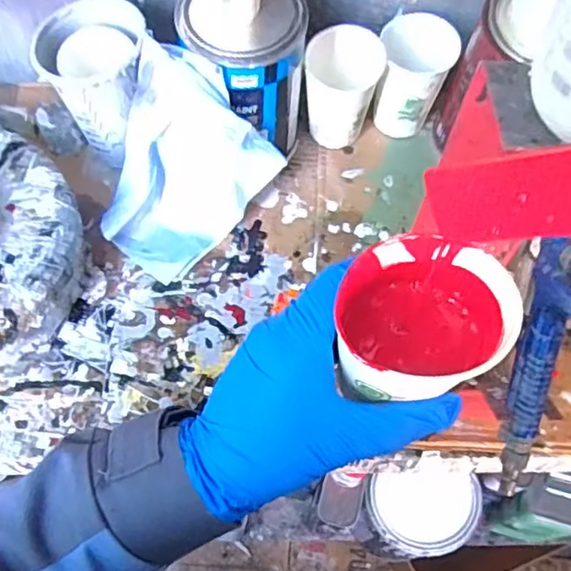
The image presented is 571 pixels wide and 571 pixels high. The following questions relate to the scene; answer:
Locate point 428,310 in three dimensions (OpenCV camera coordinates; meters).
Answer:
(0.068, 0.016, 0.293)

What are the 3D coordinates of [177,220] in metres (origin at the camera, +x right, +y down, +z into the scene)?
(-0.104, -0.052, 0.584)

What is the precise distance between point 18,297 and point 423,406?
0.35 m

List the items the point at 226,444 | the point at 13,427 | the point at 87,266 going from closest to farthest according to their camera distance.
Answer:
the point at 226,444 < the point at 13,427 < the point at 87,266

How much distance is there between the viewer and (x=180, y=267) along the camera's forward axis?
22.61 inches

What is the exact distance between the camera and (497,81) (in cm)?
39.9

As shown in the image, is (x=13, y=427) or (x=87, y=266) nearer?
(x=13, y=427)

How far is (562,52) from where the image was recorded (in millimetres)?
320

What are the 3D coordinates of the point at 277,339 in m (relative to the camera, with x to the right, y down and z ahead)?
(-0.005, 0.028, 0.272)

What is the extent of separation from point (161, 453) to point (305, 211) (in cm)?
37.8

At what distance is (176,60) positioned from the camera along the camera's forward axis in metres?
0.53

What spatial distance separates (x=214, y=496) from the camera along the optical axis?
0.856 feet

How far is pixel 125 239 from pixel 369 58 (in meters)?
0.28

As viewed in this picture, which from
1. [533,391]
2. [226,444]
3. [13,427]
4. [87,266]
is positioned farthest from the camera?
[87,266]

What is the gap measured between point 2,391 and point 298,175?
35.3 cm

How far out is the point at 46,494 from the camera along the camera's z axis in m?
0.28

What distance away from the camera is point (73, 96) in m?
0.56

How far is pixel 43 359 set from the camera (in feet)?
1.72

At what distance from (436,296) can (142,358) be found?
12.27 inches

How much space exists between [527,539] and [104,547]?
884 millimetres

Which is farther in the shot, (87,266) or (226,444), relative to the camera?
(87,266)

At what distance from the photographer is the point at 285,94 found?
0.58m
